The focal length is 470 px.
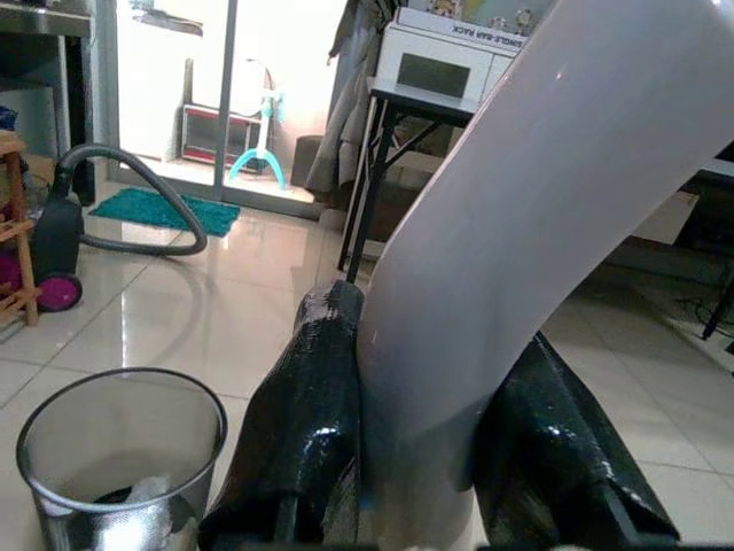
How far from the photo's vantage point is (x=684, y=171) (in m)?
0.069

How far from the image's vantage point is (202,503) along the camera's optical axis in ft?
2.196

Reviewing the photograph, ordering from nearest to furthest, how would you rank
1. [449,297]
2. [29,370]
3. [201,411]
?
[449,297] → [201,411] → [29,370]

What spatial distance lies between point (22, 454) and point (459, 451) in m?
0.661

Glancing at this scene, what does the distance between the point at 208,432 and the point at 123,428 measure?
14.5cm

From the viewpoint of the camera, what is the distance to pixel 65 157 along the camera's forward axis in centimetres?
105.3

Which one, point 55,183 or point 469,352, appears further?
point 55,183

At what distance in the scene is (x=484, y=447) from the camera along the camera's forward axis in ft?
0.196

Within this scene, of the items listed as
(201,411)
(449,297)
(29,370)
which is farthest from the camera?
(29,370)

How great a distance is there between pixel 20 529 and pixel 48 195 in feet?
2.232

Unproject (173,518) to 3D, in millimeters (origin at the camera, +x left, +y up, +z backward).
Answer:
(259, -327, -620)

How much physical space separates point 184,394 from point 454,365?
0.737m

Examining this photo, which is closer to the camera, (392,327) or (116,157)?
(392,327)

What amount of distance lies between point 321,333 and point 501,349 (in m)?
0.026

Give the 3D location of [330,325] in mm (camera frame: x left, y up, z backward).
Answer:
(6, -8, -70)

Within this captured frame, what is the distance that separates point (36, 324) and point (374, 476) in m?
1.230

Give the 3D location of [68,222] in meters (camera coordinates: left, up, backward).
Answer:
(0.679, 0.113, -1.055)

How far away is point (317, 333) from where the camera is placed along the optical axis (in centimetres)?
7.0

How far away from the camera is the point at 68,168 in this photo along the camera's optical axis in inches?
41.81

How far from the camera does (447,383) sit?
2.39 inches

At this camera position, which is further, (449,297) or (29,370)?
(29,370)

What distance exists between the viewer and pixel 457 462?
0.219 feet

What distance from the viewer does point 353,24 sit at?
1.631 meters
